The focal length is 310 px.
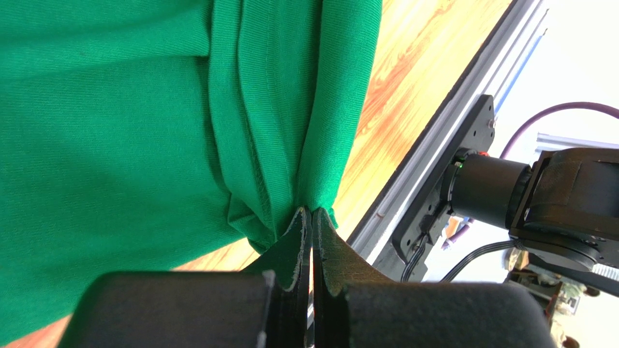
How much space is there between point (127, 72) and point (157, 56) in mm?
12

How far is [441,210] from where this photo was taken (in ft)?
1.010

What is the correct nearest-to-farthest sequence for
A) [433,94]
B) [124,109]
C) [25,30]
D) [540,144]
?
[25,30], [124,109], [433,94], [540,144]

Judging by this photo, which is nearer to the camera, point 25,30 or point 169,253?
point 25,30

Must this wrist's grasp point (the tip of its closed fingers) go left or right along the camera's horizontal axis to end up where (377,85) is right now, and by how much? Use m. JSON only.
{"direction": "right", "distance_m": 0.043}

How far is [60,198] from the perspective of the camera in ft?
0.336

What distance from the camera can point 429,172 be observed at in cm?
29.8

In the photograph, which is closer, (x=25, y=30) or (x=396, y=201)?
(x=25, y=30)

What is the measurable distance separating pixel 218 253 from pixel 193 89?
0.079m

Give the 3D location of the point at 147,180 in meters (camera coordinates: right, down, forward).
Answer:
(-0.064, 0.001, 0.120)

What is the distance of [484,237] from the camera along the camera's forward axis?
0.447 metres

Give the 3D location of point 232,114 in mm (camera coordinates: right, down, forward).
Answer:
(-34, -26, 132)

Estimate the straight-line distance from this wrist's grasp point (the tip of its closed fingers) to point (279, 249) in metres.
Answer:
0.056

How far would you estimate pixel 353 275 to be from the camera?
0.248 ft

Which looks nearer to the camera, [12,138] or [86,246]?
[12,138]

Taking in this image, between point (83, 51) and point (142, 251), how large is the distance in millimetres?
75

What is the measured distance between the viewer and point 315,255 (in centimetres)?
9.1

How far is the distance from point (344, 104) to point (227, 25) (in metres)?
0.056

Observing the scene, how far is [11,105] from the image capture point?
8.9cm

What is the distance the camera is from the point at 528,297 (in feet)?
0.106

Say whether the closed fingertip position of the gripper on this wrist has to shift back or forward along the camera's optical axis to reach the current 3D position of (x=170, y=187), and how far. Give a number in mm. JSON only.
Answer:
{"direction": "back", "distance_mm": 22}

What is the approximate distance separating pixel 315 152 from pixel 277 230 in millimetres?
39

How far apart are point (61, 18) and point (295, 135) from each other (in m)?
0.087

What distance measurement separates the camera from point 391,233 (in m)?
0.278

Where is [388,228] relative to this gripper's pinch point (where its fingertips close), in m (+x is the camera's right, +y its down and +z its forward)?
(0.065, 0.025, 0.123)

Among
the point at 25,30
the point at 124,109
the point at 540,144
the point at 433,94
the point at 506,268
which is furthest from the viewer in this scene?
the point at 506,268

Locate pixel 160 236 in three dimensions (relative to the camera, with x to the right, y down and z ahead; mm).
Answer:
(-63, 24, 129)
